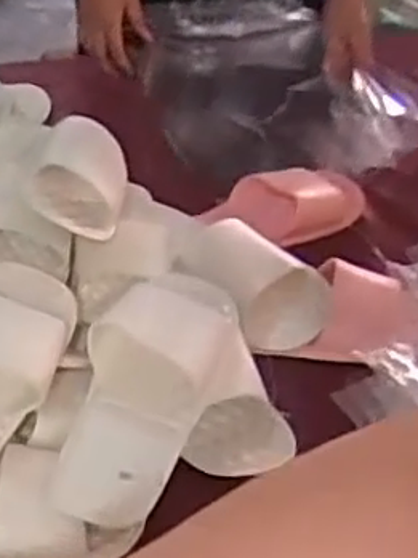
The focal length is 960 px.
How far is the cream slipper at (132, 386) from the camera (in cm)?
78.5
